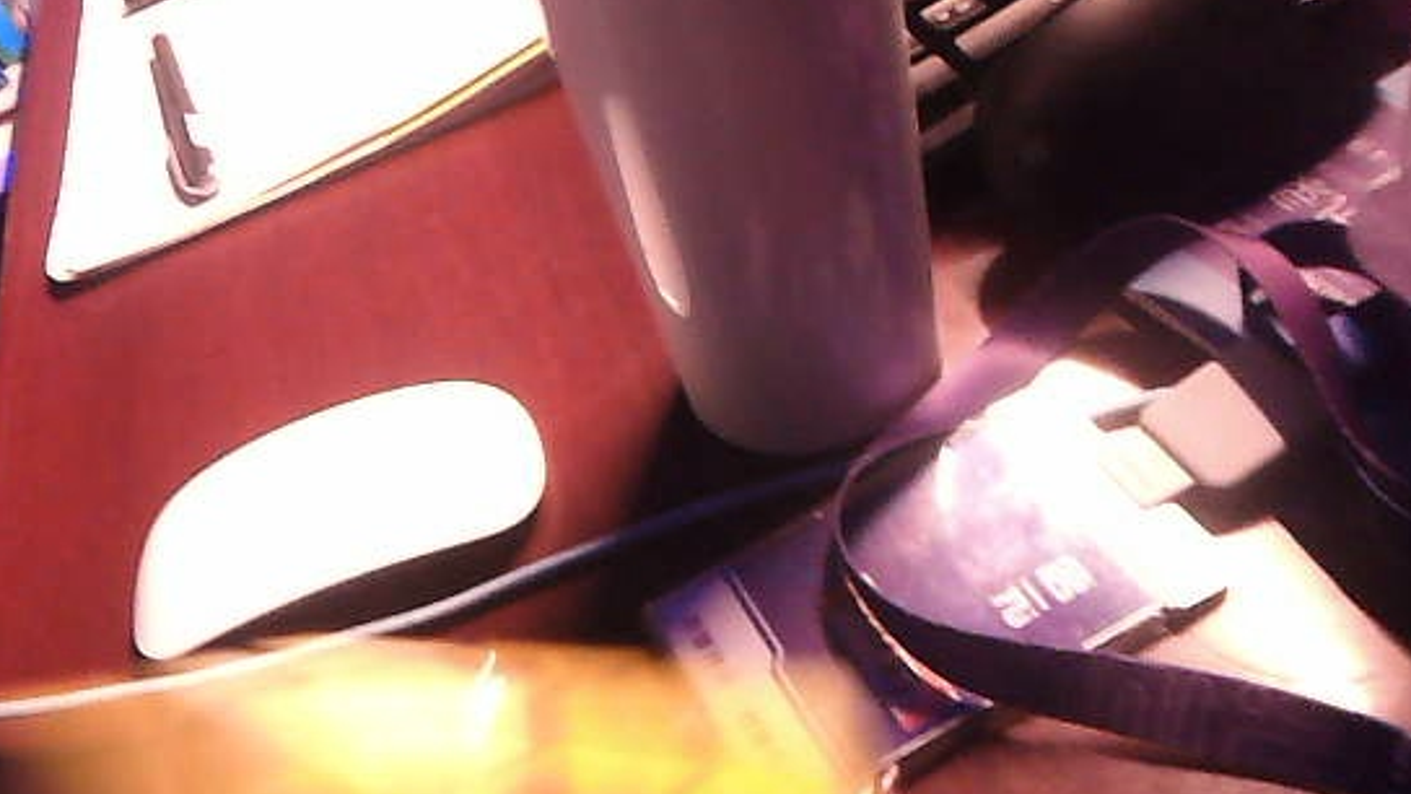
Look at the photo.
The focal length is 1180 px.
Prompt: Need to know how long the white mouse at (343, 509) is before moving on. Round it.
Response: 0.11 metres

Prompt: In this image, which is closer: the white mouse at (343, 509) or the lanyard at (1012, 548)?
Response: the lanyard

Prompt: Depth of the bottle at (740, 146) from the viewer? Round it.
Response: 0.21 metres

